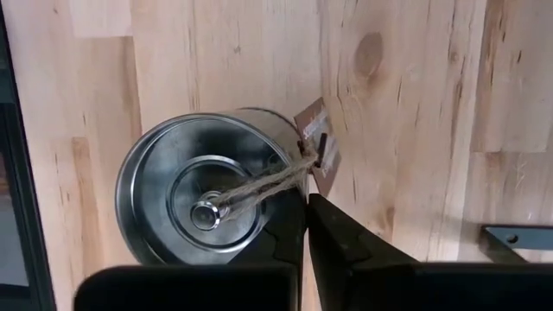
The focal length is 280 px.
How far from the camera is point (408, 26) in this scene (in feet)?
0.542

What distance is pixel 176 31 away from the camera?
181mm

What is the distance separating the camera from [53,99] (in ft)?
0.656

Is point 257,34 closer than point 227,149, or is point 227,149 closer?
point 227,149

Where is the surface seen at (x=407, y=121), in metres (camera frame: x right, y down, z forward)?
(0.079, -0.021, 0.175)

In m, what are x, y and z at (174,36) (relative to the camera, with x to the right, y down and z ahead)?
(-0.070, -0.077, 0.182)

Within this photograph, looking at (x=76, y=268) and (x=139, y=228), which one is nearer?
(x=139, y=228)

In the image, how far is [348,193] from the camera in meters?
0.188

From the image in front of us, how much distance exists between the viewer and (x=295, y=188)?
4.10 inches

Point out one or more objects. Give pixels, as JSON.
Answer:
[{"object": "brown tag", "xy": [317, 142]}]

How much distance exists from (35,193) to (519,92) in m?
0.346

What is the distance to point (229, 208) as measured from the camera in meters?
0.102

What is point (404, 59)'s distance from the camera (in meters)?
0.169

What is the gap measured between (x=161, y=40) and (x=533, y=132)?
24.1 centimetres

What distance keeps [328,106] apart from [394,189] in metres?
0.069

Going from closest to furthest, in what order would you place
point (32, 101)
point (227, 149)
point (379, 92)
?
point (227, 149) < point (379, 92) < point (32, 101)

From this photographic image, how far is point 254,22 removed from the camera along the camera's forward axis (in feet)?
0.573

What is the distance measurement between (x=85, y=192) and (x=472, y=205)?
27.5cm
